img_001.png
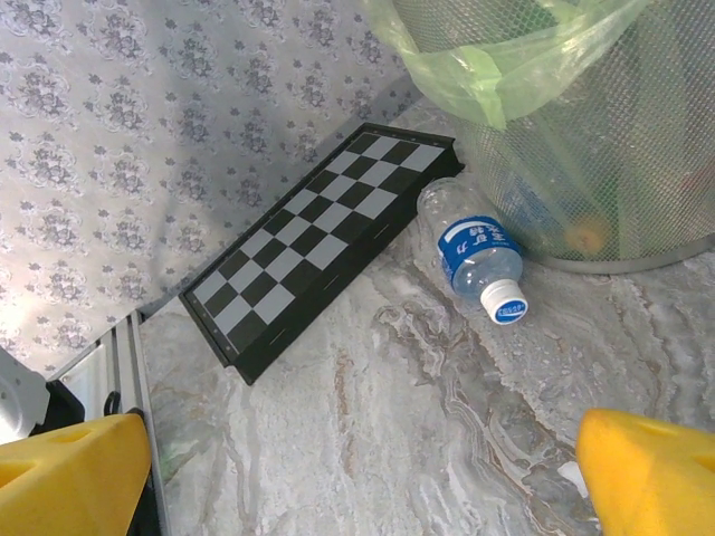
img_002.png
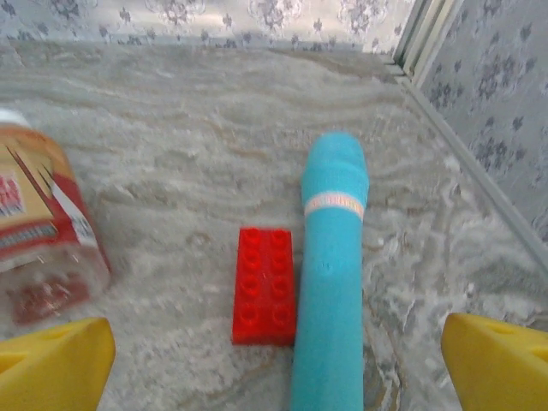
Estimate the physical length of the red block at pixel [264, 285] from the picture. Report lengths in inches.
2.5
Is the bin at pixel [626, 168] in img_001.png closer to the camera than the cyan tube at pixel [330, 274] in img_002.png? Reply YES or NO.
NO
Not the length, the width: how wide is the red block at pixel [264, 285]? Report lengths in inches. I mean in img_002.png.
1.2
